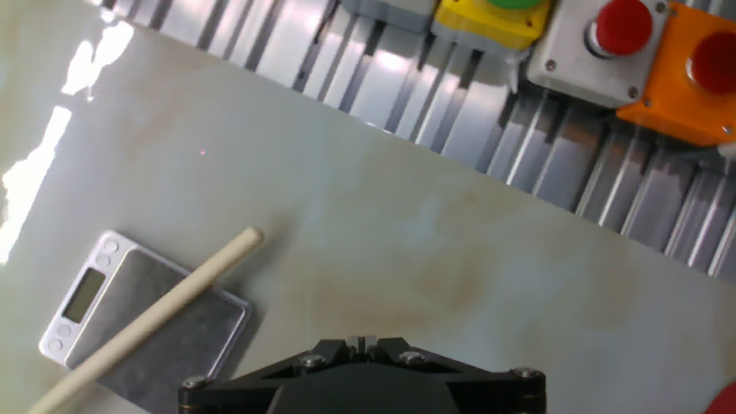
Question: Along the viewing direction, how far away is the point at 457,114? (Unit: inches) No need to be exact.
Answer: 16 inches

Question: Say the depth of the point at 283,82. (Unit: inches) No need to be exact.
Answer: 16 inches

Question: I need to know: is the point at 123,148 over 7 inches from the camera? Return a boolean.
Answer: true

